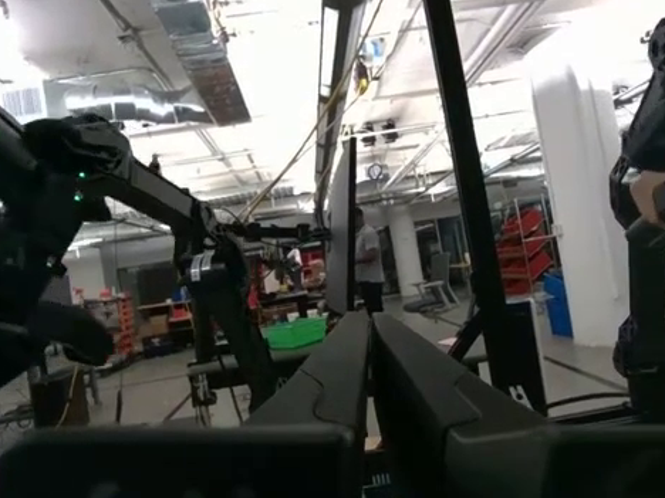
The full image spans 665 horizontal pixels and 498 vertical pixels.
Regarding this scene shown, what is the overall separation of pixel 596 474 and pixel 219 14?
3.287 m

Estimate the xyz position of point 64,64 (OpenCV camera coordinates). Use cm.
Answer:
(-194.8, -134.4, 329.9)

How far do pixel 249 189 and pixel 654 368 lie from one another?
512.3 centimetres

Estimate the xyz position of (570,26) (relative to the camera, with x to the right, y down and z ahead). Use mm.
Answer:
(1883, -1766, 3640)

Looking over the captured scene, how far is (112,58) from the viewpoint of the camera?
3.337 meters

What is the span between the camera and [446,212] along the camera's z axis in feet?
17.507

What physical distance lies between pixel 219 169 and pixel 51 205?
517.3 centimetres

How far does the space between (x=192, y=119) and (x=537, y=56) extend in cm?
289.2

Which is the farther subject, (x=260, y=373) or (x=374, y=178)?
(x=374, y=178)

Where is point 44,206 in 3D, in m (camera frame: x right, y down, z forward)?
(-0.224, -0.033, 0.353)

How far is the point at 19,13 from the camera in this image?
109.83 inches

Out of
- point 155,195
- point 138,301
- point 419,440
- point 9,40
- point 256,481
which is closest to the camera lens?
point 256,481

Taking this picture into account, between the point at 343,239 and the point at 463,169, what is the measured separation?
1.233 ft

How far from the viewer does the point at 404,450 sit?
7.5 cm

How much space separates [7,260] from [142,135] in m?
4.528

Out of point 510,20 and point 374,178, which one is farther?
point 374,178

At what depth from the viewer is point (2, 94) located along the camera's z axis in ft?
10.927

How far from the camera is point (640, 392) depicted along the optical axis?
75.5 centimetres

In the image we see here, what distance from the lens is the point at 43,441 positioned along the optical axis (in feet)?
0.110

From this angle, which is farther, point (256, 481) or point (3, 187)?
point (3, 187)

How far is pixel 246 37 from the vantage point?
318.9 cm

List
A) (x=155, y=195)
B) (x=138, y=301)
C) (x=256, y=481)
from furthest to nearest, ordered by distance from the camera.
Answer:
(x=138, y=301) → (x=155, y=195) → (x=256, y=481)

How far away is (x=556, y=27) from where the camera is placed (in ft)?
12.090
